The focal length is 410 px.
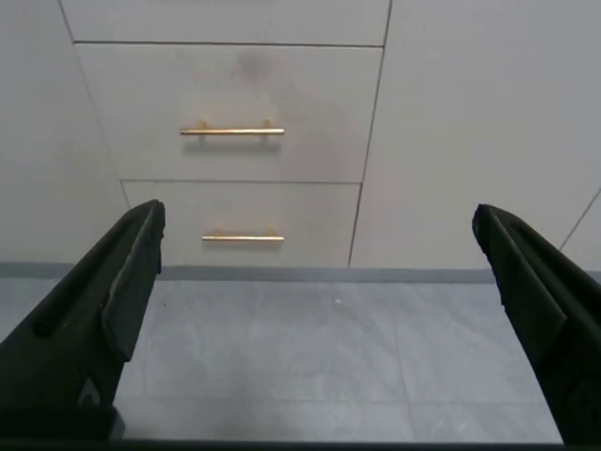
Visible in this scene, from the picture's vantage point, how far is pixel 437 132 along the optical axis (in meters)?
0.638

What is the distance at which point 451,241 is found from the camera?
32.35 inches

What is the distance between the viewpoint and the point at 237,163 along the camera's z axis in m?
0.674

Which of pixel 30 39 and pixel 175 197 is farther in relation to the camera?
pixel 175 197

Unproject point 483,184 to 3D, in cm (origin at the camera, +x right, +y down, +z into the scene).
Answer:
(31.7, -7.0, 71.4)

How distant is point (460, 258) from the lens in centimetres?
86.5

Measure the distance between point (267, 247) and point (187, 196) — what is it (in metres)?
0.201

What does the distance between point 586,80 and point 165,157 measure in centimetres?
63.5

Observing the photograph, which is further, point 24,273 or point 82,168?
point 24,273

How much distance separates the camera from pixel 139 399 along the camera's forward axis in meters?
0.715

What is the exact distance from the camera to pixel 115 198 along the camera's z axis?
28.85 inches

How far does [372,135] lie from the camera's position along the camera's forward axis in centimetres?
64.0

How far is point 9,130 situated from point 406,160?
631mm

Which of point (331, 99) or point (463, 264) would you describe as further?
point (463, 264)

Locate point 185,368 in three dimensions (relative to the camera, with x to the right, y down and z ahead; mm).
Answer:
(-212, 265, 754)

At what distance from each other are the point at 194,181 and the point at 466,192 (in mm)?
475

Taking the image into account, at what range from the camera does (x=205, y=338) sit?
0.795m

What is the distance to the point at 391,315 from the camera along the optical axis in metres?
0.841

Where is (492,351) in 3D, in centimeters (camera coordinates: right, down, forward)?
(36.8, 24.2, 79.3)

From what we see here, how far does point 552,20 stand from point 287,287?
637 mm

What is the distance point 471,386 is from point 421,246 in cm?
27.3
